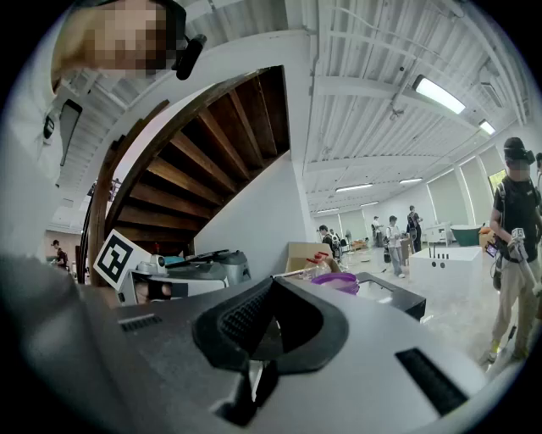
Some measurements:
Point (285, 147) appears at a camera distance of one hundred eighty-eight centimetres.
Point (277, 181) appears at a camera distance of one hundred eighty-eight centimetres.
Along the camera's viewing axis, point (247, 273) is one hundred forty-three centimetres out.
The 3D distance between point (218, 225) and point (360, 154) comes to three hundred ten centimetres.
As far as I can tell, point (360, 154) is two hundred thirty centimetres from the camera.
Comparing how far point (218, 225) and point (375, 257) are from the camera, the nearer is point (218, 225).
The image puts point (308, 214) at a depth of two hundred thirty-nine centimetres.
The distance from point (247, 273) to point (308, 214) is one hundred fifty-three centimetres.
